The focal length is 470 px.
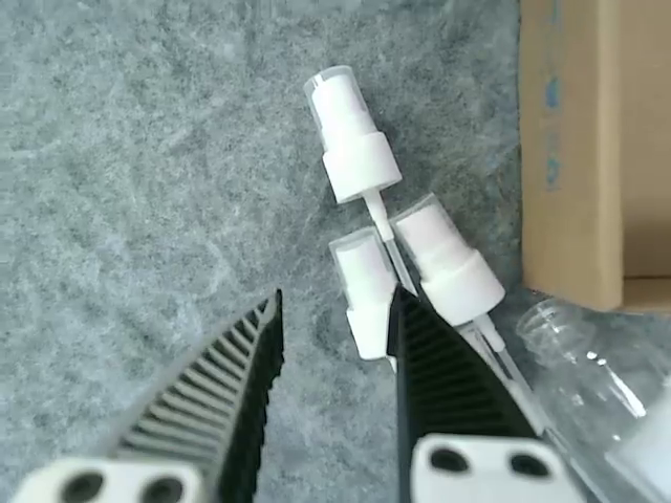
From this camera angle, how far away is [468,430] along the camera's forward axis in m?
0.09

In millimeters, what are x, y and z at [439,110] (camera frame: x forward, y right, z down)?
(160, 35, -49)

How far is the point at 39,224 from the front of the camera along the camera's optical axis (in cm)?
16.8

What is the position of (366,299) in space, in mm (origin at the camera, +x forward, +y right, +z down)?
(152, 10, 14)

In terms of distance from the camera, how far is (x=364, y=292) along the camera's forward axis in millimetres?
152

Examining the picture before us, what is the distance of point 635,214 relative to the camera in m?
0.16

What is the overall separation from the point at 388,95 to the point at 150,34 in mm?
84

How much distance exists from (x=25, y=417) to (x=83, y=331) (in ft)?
0.13

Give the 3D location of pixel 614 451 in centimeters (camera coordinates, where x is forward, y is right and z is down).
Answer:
(16.2, 9.6, 6.7)

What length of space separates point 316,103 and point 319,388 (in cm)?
9.7

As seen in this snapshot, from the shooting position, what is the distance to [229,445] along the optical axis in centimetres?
8.2

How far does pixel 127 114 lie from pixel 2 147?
0.05 m

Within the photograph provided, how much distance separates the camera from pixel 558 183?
12.6 cm

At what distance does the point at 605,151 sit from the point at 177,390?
10.3cm

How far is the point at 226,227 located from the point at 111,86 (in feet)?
0.21

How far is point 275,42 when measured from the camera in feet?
0.53

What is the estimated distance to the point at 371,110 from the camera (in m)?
0.16

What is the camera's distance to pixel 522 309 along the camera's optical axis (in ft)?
0.53
